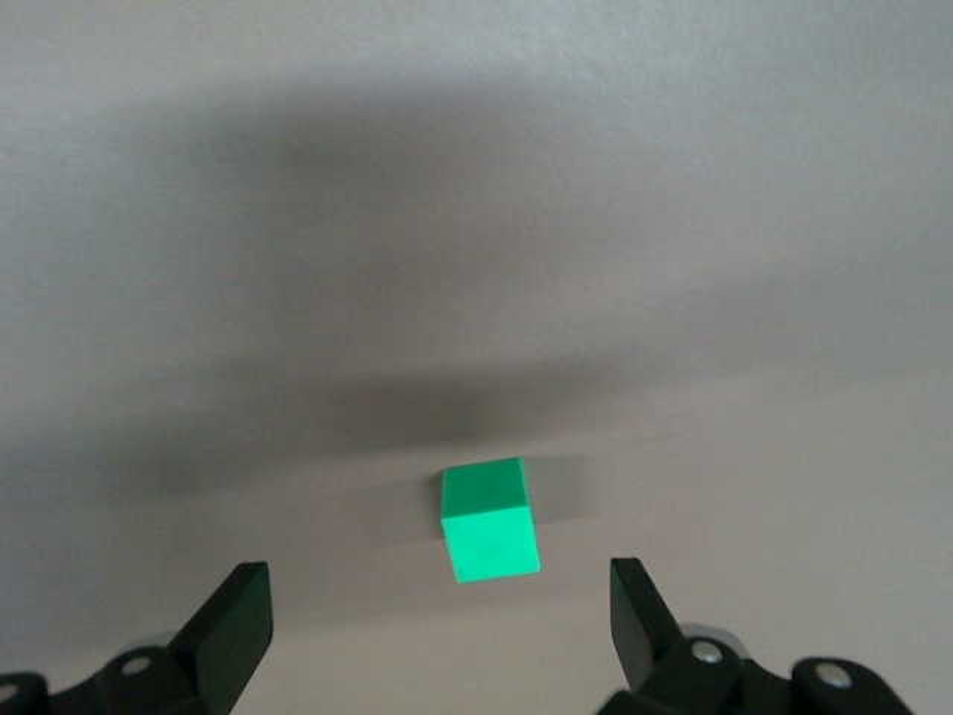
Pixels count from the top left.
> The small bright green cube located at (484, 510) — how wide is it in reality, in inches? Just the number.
1.4
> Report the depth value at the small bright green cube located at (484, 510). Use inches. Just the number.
9.0
